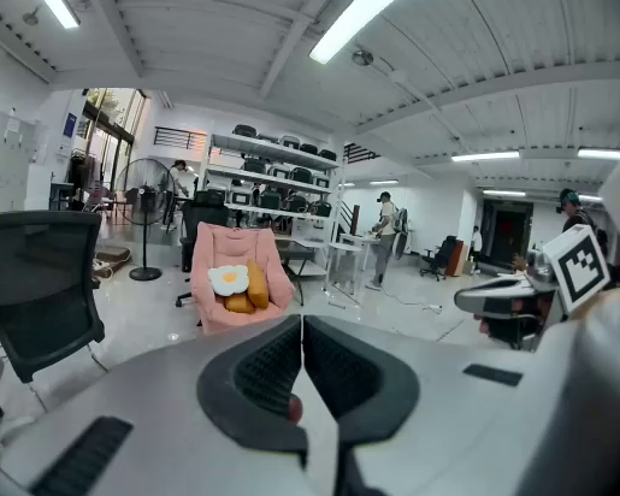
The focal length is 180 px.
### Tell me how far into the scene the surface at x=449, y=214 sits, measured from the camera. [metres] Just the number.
4.28

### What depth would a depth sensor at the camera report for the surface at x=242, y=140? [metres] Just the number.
1.90

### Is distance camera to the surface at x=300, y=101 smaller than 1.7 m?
No

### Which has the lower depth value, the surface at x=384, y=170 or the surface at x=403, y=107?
surface at x=403, y=107

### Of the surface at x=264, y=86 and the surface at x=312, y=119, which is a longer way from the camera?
surface at x=312, y=119

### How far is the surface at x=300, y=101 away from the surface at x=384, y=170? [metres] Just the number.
3.79

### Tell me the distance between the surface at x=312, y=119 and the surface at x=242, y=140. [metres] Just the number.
1.51

